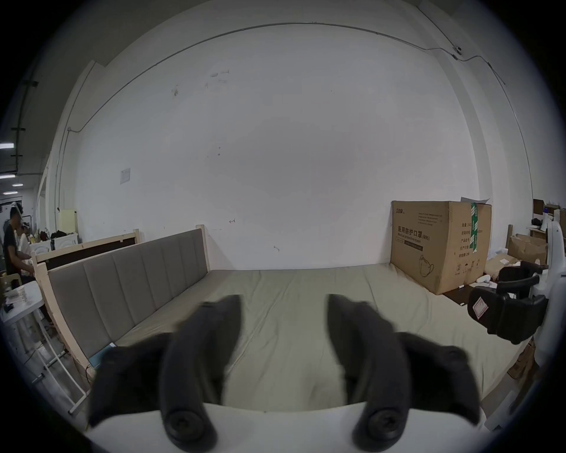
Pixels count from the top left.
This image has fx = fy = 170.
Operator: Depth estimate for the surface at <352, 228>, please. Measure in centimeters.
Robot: 118.3 cm
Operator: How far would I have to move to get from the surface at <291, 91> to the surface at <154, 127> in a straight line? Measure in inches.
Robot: 55.0 in
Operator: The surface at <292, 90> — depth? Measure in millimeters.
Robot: 1078 mm
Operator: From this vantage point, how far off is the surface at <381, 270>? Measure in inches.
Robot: 40.5 in
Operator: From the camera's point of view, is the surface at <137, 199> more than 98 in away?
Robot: nope
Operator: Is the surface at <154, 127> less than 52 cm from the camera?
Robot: nope
